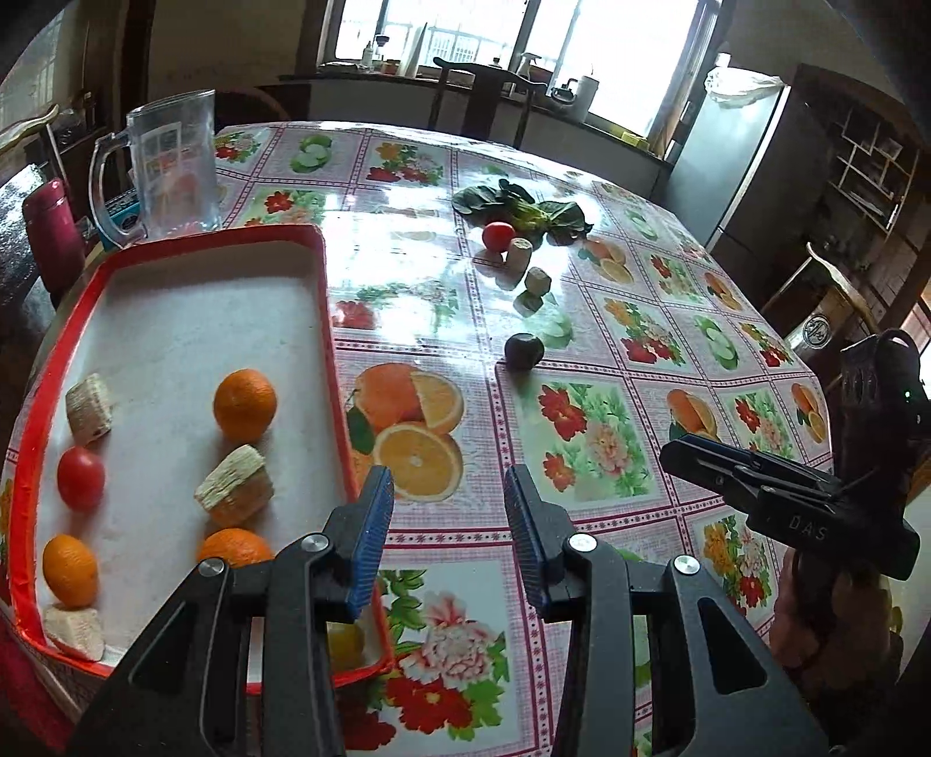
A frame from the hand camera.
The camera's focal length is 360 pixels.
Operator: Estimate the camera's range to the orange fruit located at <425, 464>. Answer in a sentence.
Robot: It's roughly 19 centimeters from the lens.
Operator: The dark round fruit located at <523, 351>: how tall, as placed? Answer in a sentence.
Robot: It's 2 centimeters tall.
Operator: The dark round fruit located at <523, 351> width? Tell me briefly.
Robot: Something like 3 centimeters.
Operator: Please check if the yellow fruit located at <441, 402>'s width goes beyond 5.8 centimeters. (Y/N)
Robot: N
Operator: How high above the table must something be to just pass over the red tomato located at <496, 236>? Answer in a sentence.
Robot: Its top is 3 centimeters up.
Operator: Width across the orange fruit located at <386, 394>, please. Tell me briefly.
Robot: 4 centimeters or so.
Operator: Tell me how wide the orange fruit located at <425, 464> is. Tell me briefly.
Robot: Somewhere near 5 centimeters.
